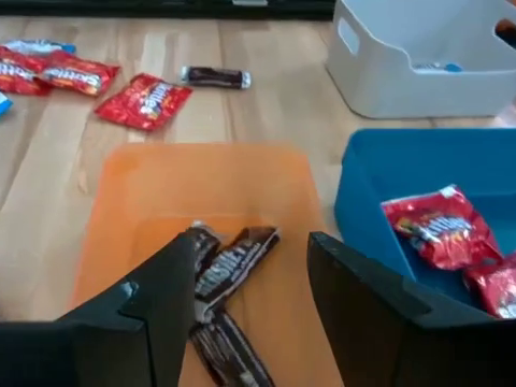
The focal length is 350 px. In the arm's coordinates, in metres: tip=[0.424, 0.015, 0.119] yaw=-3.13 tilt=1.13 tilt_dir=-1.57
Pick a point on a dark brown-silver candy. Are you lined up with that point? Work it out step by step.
Dark brown-silver candy: pixel (237, 370)
Where the gripper would land if lowered straight down: (242, 367)
Offset right in the picture: about -0.003 m
Offset up in the picture: about -0.001 m
Picture right, in the arm's axes = (cos(yaw), sin(yaw)) = (cos(-3.13), sin(-3.13)) = (-1.000, -0.012)
Picture up, in the arm's axes = (-sin(yaw), cos(yaw)) = (0.012, -1.000)
Move = offset right * picture right + offset up * picture up = -0.003 * (-1.000, -0.012) + (-0.001) * (0.012, -1.000) = (0.003, 0.001) m
Goal = tip + move = (0.424, 0.015) + (0.003, 0.001) = (0.427, 0.016) m
Distance to move = sqrt(0.003^2 + 0.001^2) = 0.003 m
Lined up (within 0.02 m)? 0.003 < 0.02, so yes
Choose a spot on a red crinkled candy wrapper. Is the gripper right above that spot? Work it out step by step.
Red crinkled candy wrapper: pixel (435, 218)
Where the gripper would land if lowered straight down: (242, 367)
Offset right in the picture: about 0.145 m
Offset up in the picture: about 0.102 m
Picture right, in the arm's axes = (cos(yaw), sin(yaw)) = (cos(-3.13), sin(-3.13)) = (-1.000, -0.012)
Picture up, in the arm's axes = (-sin(yaw), cos(yaw)) = (0.012, -1.000)
Move = offset right * picture right + offset up * picture up = 0.145 * (-1.000, -0.012) + 0.102 * (0.012, -1.000) = (-0.144, -0.104) m
Goal = tip + move = (0.424, 0.015) + (-0.144, -0.104) = (0.280, -0.089) m
Distance to move = sqrt((-0.144)^2 + (-0.104)^2) = 0.178 m
Lined up (within 0.02 m)? 0.178 >= 0.02, so no
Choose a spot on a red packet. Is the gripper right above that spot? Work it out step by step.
Red packet: pixel (72, 73)
Where the gripper would land if lowered straight down: (242, 367)
Offset right in the picture: about -0.174 m
Offset up in the picture: about 0.285 m
Picture right, in the arm's axes = (cos(yaw), sin(yaw)) = (cos(-3.13), sin(-3.13)) = (-1.000, -0.012)
Picture up, in the arm's axes = (-sin(yaw), cos(yaw)) = (0.012, -1.000)
Move = offset right * picture right + offset up * picture up = -0.174 * (-1.000, -0.012) + 0.285 * (0.012, -1.000) = (0.177, -0.283) m
Goal = tip + move = (0.424, 0.015) + (0.177, -0.283) = (0.601, -0.268) m
Distance to move = sqrt(0.177^2 + (-0.283)^2) = 0.334 m
Lined up (within 0.02 m)? 0.334 >= 0.02, so no
